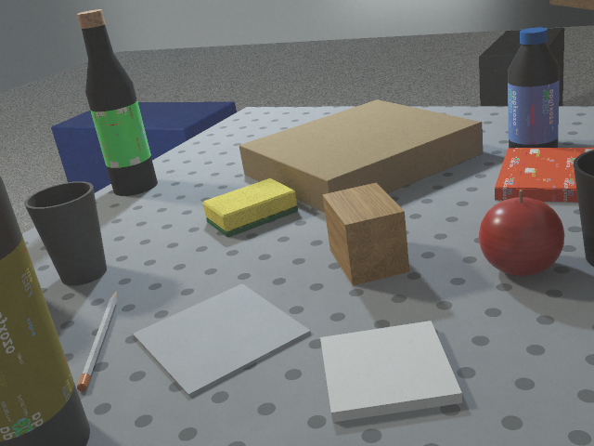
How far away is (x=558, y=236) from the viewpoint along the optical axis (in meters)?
0.532

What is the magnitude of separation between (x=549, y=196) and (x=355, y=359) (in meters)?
0.320

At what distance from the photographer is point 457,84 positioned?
141.35 inches

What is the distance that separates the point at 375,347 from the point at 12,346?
0.245 m

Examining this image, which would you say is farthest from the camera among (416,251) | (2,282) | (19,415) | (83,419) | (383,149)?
(383,149)

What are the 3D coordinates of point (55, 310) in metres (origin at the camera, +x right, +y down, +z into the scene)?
(-0.227, 0.082, 0.624)

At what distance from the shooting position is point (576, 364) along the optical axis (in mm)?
451

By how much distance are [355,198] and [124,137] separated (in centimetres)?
37.0

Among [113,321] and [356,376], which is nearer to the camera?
[356,376]

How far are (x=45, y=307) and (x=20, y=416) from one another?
67 millimetres

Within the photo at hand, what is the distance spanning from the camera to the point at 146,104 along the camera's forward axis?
289.4 cm

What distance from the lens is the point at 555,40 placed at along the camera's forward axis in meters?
2.462

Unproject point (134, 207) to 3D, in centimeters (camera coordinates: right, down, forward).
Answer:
(-20.5, -1.9, 83.6)

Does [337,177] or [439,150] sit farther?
[439,150]

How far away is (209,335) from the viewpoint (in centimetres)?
54.2

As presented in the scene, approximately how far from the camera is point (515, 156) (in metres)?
0.766

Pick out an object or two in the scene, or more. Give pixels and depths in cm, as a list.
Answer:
- bottle (115, 111): 83.1 cm
- box (362, 150): 78.0 cm

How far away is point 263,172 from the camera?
834 millimetres
